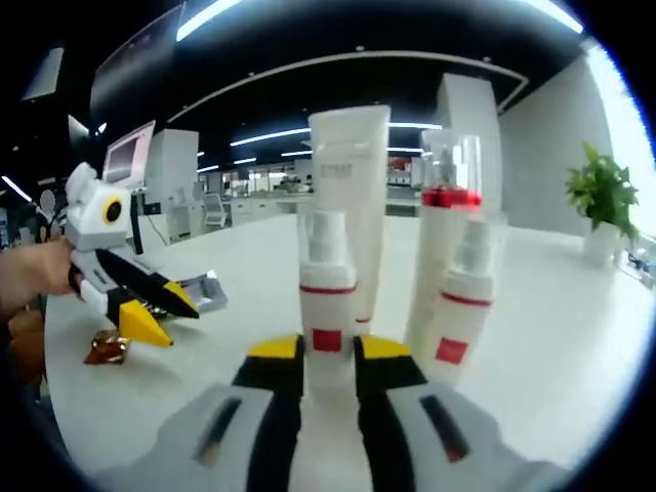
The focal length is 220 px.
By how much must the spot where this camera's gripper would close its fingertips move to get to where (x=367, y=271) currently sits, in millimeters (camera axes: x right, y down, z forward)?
(16, -37, 17)

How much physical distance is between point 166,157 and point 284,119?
2.731m

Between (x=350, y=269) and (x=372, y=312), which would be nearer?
(x=350, y=269)

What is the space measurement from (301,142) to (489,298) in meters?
5.133

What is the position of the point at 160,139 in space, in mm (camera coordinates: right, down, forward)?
(-3454, -2162, 3096)

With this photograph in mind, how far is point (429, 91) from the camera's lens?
252.9cm

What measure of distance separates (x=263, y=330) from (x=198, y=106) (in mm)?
4546

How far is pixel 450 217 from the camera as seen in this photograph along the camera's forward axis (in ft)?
0.338

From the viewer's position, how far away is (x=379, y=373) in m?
0.076

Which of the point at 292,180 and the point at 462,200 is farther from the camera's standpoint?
the point at 292,180

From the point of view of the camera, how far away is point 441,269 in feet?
0.356

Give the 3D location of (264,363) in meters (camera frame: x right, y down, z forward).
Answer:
(-0.027, 0.053, 0.082)

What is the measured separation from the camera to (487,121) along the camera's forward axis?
1.774 m

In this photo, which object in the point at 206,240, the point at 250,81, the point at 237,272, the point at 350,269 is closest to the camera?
the point at 350,269

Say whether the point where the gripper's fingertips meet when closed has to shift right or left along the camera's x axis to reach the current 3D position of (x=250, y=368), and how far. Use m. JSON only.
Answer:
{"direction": "left", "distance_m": 0.044}

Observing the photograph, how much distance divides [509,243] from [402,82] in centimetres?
316.1

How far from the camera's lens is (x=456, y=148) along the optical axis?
10.4 cm

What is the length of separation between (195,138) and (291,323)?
17.502ft

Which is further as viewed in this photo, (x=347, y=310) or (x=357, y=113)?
(x=357, y=113)

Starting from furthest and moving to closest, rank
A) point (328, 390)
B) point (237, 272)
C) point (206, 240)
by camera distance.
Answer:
1. point (206, 240)
2. point (237, 272)
3. point (328, 390)

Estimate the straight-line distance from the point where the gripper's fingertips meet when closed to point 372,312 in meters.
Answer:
0.038

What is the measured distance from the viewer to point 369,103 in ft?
10.890

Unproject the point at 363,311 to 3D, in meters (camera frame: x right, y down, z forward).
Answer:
(0.027, 0.049, 0.151)

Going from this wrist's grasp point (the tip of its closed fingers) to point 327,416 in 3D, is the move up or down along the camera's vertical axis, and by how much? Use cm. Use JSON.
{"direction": "down", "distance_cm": 5.8}

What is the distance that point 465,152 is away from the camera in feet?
0.336

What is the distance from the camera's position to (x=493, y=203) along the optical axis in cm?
203.4

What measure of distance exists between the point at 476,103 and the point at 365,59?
1507mm
